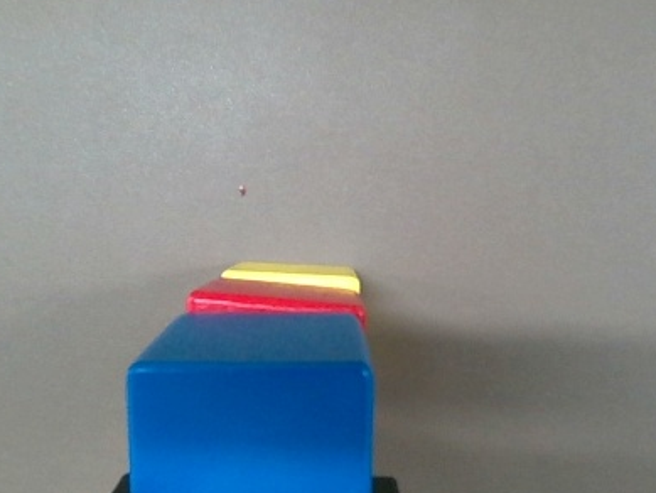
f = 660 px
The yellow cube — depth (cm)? ~24.3 cm
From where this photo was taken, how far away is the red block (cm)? ~18.5 cm
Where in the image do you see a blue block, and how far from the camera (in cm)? column 252, row 451, 12.5 cm
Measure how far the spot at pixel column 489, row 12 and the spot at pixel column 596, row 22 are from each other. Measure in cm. ~4.3 cm
